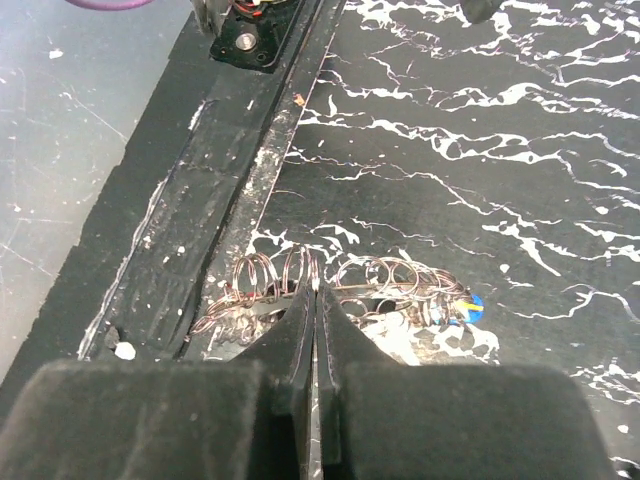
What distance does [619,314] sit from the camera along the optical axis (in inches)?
10.89

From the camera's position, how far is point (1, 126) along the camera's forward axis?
39.0 cm

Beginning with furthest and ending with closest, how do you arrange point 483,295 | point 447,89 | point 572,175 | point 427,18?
point 427,18, point 447,89, point 572,175, point 483,295

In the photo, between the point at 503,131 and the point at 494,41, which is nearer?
the point at 503,131

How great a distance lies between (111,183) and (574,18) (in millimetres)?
450

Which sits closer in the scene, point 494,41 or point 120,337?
point 120,337

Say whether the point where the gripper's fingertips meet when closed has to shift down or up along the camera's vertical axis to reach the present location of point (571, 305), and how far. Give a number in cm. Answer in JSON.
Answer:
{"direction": "down", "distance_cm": 2.5}

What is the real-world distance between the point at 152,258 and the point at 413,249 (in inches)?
8.52

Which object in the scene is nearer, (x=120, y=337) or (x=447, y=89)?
(x=120, y=337)

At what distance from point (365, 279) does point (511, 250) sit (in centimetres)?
11.4

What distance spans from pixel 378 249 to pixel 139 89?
0.285m

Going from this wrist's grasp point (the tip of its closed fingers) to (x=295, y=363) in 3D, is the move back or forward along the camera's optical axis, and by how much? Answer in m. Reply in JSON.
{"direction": "back", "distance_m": 0.072}

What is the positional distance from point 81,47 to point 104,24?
36 mm

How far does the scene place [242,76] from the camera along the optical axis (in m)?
0.380

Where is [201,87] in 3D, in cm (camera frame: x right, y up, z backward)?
(-11.5, 15.1, -37.7)

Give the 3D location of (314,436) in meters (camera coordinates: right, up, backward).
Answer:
(-0.001, -0.042, -0.085)

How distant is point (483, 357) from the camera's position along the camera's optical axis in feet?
0.911

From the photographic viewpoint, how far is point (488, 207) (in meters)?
0.311

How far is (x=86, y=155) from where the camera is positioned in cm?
36.8

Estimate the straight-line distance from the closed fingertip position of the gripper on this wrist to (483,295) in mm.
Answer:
188

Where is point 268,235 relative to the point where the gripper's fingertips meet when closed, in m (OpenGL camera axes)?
(-0.041, 0.027, -0.174)

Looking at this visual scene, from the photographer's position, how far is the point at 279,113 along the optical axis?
14.25 inches

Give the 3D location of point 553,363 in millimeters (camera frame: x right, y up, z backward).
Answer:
(163, -84, -271)

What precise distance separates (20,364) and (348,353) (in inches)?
13.56

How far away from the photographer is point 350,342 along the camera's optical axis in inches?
3.53

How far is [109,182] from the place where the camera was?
355mm

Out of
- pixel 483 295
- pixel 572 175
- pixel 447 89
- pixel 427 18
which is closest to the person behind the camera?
pixel 483 295
